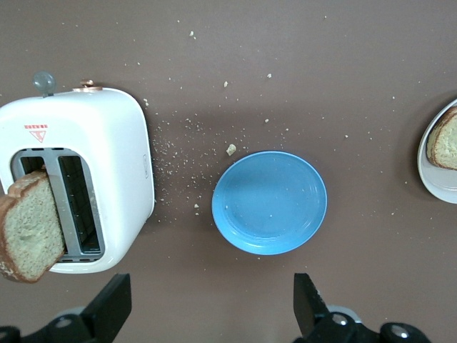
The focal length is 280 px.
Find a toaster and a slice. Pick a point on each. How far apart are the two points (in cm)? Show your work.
Toaster: pixel (86, 132), depth ≈ 29.4 cm
Slice: pixel (32, 246), depth ≈ 29.5 cm
Gap in the image plane ≈ 13.6 cm
Depth gap = 29.5 - 29.4 = 0.1 cm
Straight-line distance = √(gap in the image plane² + depth gap²) = √(13.6² + 0.1²) = 13.6 cm
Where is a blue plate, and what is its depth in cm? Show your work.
Location: (270, 196)
Edges: (212, 203), (326, 203)
Apparent size = 326 - 212 = 114 px
Physical size ≈ 19.7 cm
Depth = focal length × physical size / apparent size = 280 × 19.7 / 114 = 48.4 cm
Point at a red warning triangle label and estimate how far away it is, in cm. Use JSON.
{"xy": [38, 135], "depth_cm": 29.0}
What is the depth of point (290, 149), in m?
0.46
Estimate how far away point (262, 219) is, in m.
0.50
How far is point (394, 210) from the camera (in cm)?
50.6
